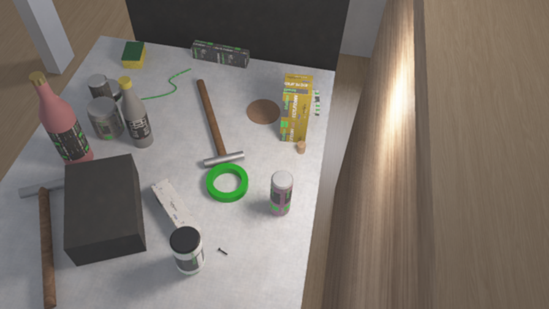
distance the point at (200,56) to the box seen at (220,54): 0.08 metres
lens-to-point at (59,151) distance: 1.12 metres
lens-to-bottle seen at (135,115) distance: 1.12 metres
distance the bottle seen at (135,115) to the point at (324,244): 1.03 metres
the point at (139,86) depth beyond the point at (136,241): 0.38 metres
